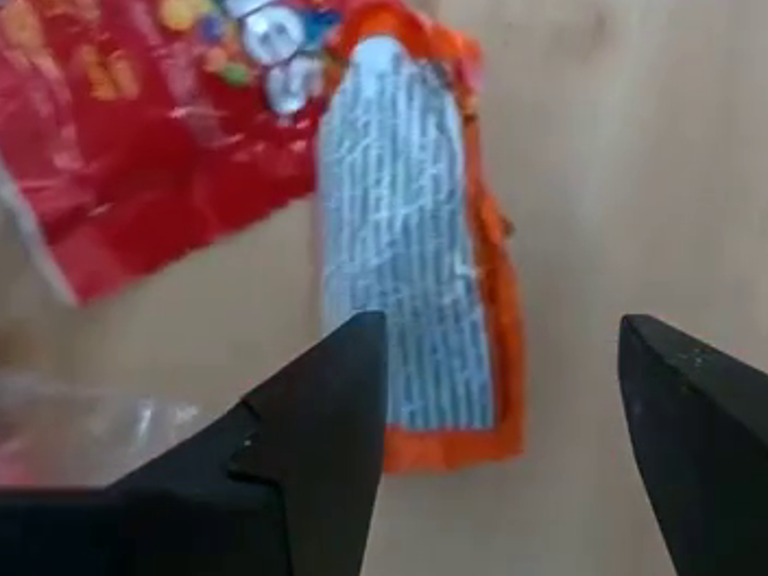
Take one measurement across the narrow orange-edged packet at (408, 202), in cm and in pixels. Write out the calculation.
Physical size ~ 8.2 cm
Opposite edges: (387, 4), (438, 470)
Size in pixels = sqrt((438 - 387)**2 + (470 - 4)**2) = 469 px
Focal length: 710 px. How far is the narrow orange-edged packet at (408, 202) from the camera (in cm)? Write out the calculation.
Distance = focal length * physical size / size in pixels = 710 * 8.2 / 469 = 12.4 cm
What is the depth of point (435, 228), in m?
0.114
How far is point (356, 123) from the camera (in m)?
0.117
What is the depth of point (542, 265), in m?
0.140
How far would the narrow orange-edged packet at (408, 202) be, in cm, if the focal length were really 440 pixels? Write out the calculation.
Distance = focal length * physical size / size in pixels = 440 * 8.2 / 469 = 7.7 cm
